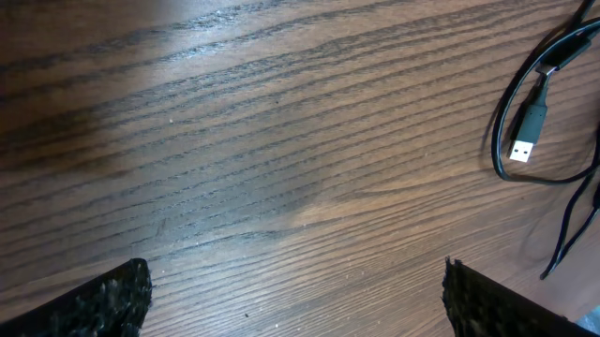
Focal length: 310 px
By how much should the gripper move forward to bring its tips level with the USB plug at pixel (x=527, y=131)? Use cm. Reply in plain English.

12.0 centimetres more.

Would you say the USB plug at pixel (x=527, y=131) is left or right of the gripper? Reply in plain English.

It's right for the USB plug at pixel (x=527, y=131).

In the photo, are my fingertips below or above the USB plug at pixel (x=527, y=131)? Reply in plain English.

In the photo, the fingertips are below the USB plug at pixel (x=527, y=131).

